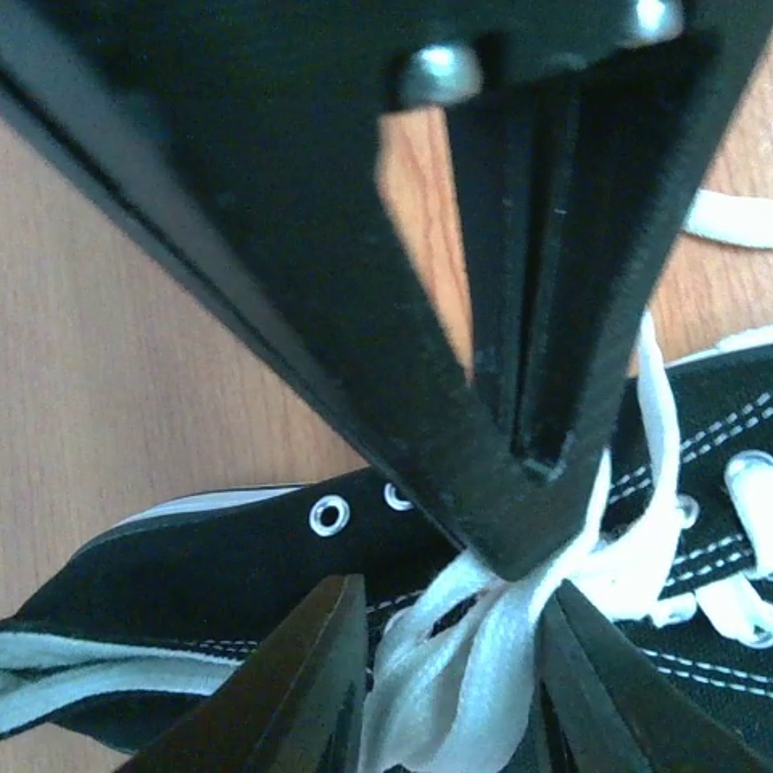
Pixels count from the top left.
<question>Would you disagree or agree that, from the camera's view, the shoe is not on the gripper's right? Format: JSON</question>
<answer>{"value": "agree"}</answer>
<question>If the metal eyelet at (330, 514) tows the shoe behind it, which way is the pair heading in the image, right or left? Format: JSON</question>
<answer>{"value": "right"}</answer>
